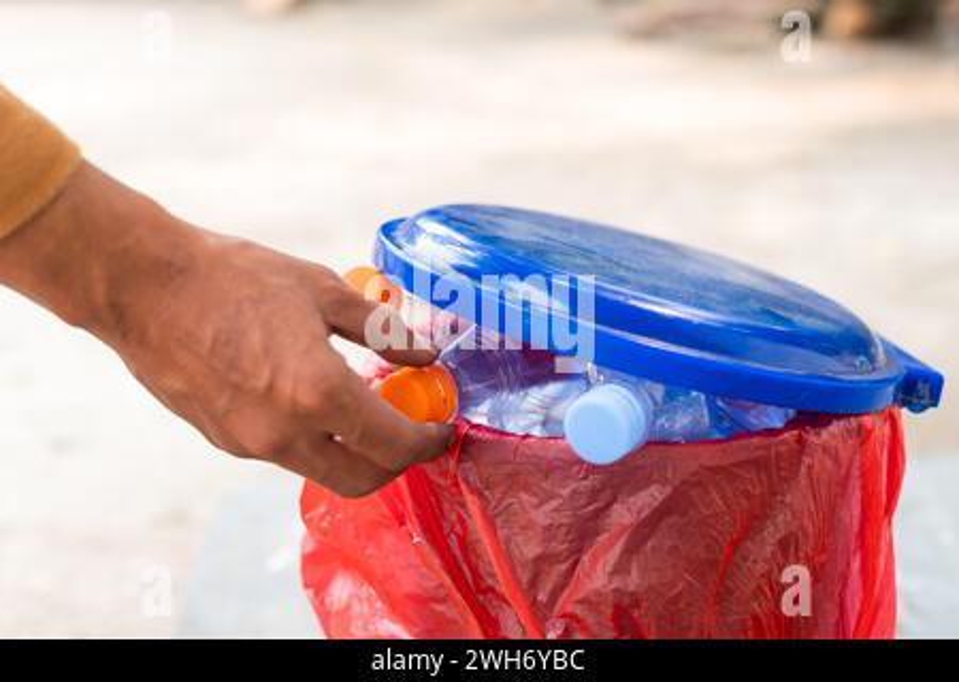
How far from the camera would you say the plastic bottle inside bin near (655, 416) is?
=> Somewhere near 91.8 cm.
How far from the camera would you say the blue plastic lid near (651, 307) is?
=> Somewhere near 89.5 cm.
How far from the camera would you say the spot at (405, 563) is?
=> Somewhere near 100.0 cm.
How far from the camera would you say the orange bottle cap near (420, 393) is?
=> Somewhere near 91.4 cm.
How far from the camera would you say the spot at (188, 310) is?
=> Somewhere near 85.1 cm.
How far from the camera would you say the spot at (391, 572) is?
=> Somewhere near 100.8 cm.
